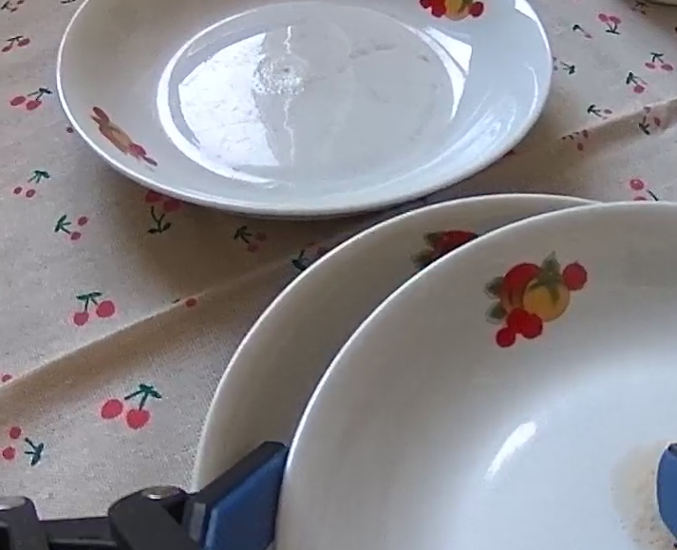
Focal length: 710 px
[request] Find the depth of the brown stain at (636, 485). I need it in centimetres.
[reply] Roughly 14.9 centimetres.
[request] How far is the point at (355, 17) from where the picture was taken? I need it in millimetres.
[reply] I'd estimate 296 millimetres.
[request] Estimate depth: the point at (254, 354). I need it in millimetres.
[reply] I'd say 165 millimetres.
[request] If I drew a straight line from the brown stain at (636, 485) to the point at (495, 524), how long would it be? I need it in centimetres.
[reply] Estimated: 3.5 centimetres.
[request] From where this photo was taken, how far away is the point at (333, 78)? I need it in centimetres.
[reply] Close to 27.1 centimetres.
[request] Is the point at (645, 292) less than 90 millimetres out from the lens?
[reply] No
